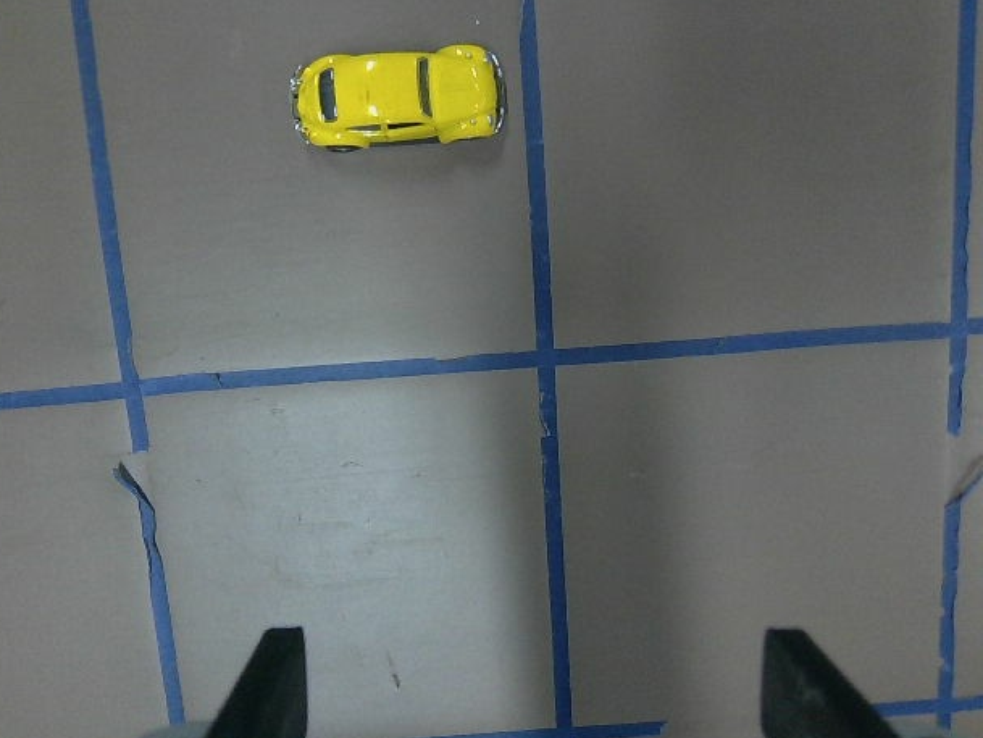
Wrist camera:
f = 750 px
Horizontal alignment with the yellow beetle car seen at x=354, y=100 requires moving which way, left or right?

left

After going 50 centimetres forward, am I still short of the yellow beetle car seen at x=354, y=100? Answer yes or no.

no

